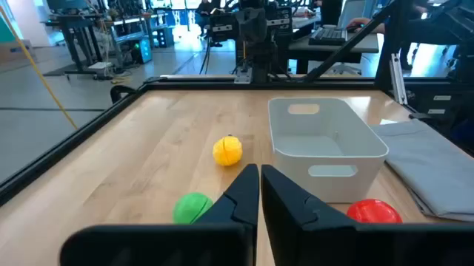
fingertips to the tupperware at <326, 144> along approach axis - 0.316 m.
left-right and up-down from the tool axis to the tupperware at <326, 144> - Right by 0.151 m, down by 0.112 m.
